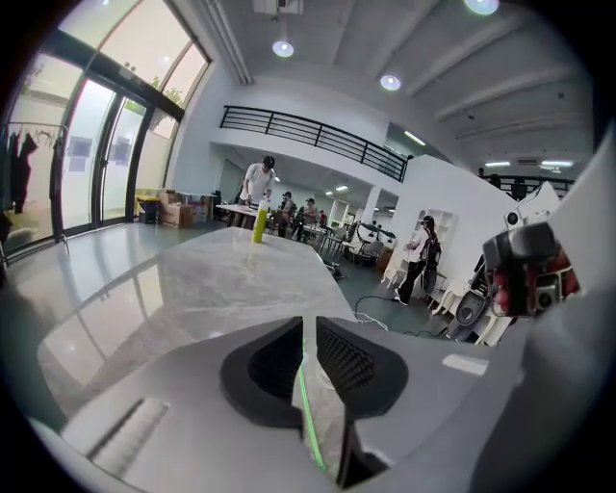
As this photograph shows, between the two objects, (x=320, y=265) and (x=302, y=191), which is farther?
(x=302, y=191)

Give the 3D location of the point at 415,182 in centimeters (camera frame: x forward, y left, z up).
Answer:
(341.1, -310.1, 182.8)

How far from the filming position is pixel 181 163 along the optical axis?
8.544ft

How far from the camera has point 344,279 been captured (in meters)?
2.503

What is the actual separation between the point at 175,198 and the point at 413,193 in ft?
19.949

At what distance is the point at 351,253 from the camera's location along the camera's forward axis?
3.651 metres

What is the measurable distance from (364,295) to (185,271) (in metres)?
2.265

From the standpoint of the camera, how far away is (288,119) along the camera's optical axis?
11.334ft

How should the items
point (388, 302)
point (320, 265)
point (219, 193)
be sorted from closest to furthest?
1. point (320, 265)
2. point (388, 302)
3. point (219, 193)

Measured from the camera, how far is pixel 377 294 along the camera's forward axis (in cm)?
224.9

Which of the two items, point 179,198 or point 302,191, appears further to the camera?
point 302,191

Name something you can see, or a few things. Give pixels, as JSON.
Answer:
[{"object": "thin green shaft", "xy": [305, 403]}]

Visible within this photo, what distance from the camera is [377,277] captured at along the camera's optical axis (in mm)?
3053

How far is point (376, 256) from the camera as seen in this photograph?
3.647 meters

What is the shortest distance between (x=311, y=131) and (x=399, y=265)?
427.1 cm

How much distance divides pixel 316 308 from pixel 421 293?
3.236 metres

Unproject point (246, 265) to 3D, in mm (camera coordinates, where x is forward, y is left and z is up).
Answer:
(523, 228, -73)

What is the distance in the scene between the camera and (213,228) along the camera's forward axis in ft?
10.823
